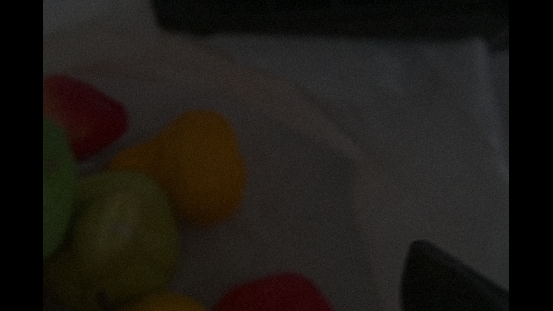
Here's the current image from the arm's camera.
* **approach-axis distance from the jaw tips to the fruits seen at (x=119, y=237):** 6.9 cm
